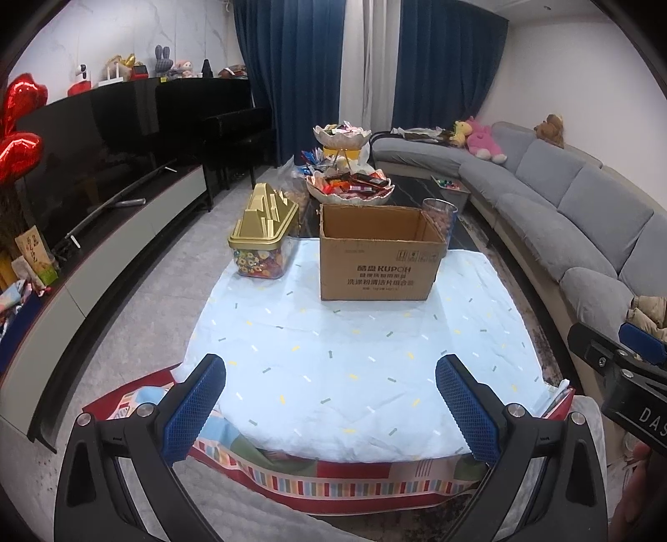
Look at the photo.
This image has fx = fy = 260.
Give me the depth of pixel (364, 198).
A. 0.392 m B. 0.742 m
B

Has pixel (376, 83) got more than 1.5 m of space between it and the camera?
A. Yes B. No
A

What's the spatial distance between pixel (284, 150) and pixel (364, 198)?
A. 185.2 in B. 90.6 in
B

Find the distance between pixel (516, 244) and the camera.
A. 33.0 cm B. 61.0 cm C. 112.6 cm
C

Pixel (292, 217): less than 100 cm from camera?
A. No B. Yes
B

